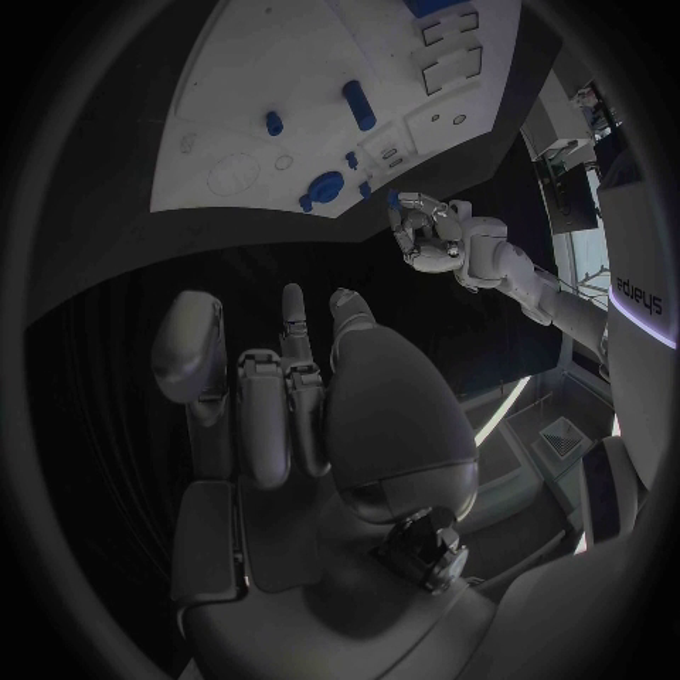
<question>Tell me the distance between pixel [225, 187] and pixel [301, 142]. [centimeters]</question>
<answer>10.8</answer>
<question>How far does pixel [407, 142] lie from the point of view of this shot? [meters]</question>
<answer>0.236</answer>
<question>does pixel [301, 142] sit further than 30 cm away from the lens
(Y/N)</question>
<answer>N</answer>
